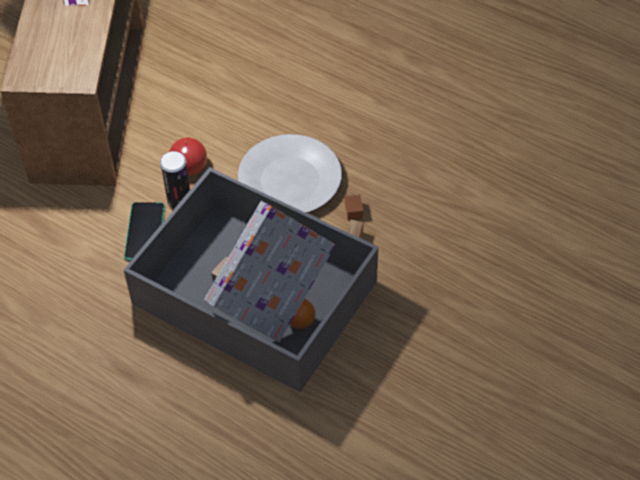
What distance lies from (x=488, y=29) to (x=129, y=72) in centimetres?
85.4

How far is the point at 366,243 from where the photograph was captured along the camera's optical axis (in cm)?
243.9

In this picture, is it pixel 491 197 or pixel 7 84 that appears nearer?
pixel 7 84

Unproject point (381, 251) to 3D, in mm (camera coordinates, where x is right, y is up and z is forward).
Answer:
(128, -24, 2575)

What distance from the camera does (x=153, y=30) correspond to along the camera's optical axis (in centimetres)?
296.7

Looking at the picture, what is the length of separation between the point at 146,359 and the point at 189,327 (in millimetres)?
104

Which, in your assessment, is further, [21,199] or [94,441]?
[21,199]

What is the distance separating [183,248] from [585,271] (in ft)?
2.723

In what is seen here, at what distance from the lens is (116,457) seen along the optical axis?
2303mm

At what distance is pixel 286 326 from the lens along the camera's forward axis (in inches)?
93.96

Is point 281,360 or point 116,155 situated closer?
point 281,360

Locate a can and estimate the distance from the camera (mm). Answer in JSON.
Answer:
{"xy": [175, 177], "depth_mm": 2555}

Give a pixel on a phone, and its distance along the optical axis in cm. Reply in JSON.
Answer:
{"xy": [142, 225], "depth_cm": 261.2}

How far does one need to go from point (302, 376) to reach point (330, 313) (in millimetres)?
131

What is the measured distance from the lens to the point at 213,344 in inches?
95.81

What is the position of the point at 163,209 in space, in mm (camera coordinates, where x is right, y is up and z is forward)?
(-333, 65, 2636)

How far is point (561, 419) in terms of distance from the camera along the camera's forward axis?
2339mm

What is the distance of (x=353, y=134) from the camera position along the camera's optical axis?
108.88 inches

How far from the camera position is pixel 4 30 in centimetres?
297.3
